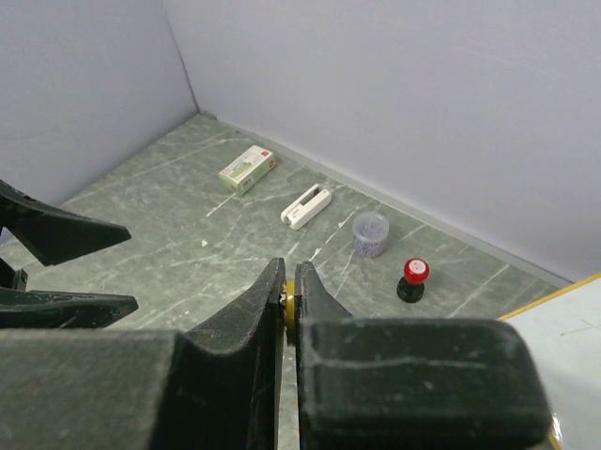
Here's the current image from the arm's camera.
Q1. Check whether the distance from the camera to the spot at 439,174 is below 140 centimeters.
[a] Yes [b] No
A1. a

Q2. Compared with the spot at 445,52, is the spot at 84,206 closer to the camera?
[a] Yes [b] No
A2. b

Q3. For this image, determine the depth of the spot at 79,168.
[a] 246.8 centimeters [b] 114.4 centimeters [c] 77.9 centimeters [d] 168.0 centimeters
A3. c

Q4. Where along the depth axis is the spot at 556,37, counting from the camera?
[a] 23.0 centimeters [b] 39.6 centimeters
A4. b

Q5. how far is the spot at 280,222 from the spot at 79,168 in real life
[a] 45.8 centimeters [b] 23.0 centimeters
A5. a

Q6. For this photo, is the spot at 280,222 or the spot at 257,123 closer to the camera?
[a] the spot at 257,123 [b] the spot at 280,222
A6. b

Q7. Can you measure the spot at 84,206 to the spot at 445,52?
[a] 142.8 centimeters [b] 283.4 centimeters [c] 36.2 centimeters [d] 71.9 centimeters
A7. d

Q8. How distant is the spot at 439,174 from the spot at 257,123?
[a] 13.9 centimeters [b] 20.3 centimeters [c] 29.6 centimeters [d] 43.2 centimeters
A8. d

